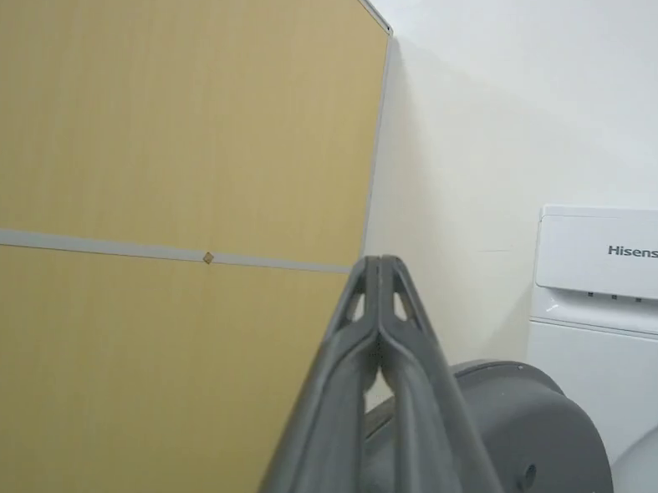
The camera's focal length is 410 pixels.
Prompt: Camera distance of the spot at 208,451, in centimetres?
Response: 77.5 cm

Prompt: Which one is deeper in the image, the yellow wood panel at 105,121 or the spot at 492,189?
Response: The spot at 492,189

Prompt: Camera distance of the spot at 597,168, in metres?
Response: 0.808 m

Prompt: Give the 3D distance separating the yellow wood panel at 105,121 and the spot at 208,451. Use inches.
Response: 22.9 in

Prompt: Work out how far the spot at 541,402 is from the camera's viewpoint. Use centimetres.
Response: 19.6 cm

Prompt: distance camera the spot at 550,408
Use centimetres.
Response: 20.0 cm

